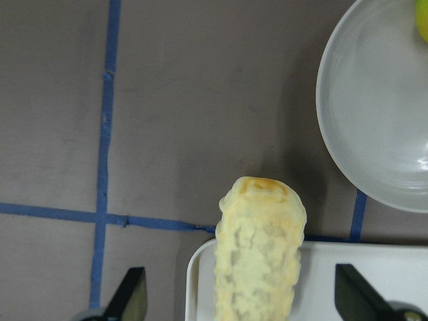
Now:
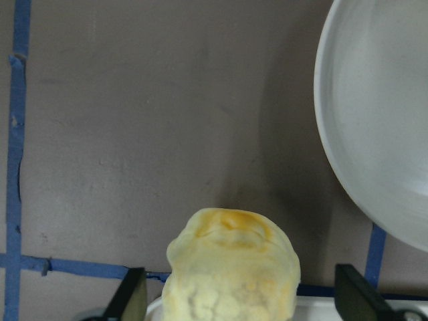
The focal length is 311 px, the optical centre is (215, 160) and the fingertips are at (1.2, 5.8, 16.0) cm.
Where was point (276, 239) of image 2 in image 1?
[291, 195]
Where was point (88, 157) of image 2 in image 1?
[156, 143]
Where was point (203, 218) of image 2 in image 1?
[243, 182]
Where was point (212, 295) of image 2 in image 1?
[250, 230]
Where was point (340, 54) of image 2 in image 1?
[334, 71]
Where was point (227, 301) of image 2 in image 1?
[260, 234]
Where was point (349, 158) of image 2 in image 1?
[340, 144]
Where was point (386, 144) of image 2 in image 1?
[366, 134]
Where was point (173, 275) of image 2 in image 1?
[224, 219]
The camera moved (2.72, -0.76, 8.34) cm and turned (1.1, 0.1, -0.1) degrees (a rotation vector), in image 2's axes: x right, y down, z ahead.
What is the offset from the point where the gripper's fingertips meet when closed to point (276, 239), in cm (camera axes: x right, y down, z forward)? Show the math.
Same point in image 1: (291, 195)
Lens distortion: small
Without the rotation = (291, 195) rotated by (-1.1, -0.1, 0.1) degrees = (291, 201)
Shift in y = 201 − 239 = -38 px
Pixels from centre = 201 − 160 = 41 px
Depth = (focal length × move down − pixels from centre × move ahead) ÷ shift = (311 × (-0.76) − 41 × 8.34) ÷ (-38) = (-236.36 − 341.94) ÷ (-38) = -578.3 ÷ (-38) = 15.2 cm
Right of the camera = (x − centre x) × depth ÷ focal length = (276 − 215) × 15.2 ÷ 311 = 3.0 cm
Down from the camera = (y − centre y) × depth ÷ focal length = (239 − 160) × 15.2 ÷ 311 = 3.9 cm
From the fingertips = (right, down, depth) − fingertips = (3.0, 3.9, 15.2) − (1.2, 5.8, 16.0) = (1.8, -1.9, -0.8) cm
Between the fingers? no
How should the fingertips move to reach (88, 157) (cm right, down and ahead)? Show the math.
Same point in image 1: (156, 143)
Lens distortion: small
Without the rotation = (156, 143) rotated by (-1.1, -0.1, 0.1) degrees = (156, 149)
Shift in x = 156 − 88 = 68 px
Pixels from centre = 156 − 215 = -59 px
Depth = (focal length × move right − pixels from centre × move ahead) ÷ shift = (311 × 2.72 − (-59) × 8.34) ÷ 68 = (845.92 − (-492.06)) ÷ 68 = 1337.98 ÷ 68 = 19.7 cm
Right of the camera = (x − centre x) × depth ÷ focal length = (88 − 215) × 19.7 ÷ 311 = -8.0 cm
Down from the camera = (y − centre y) × depth ÷ focal length = (157 − 160) × 19.7 ÷ 311 = -0.2 cm
From the fingertips = (right, down, depth) − fingertips = (-8.0, -0.2, 19.7) − (1.2, 5.8, 16.0) = (-9.2, -6.0, 3.7) cm
Between the fingers? no
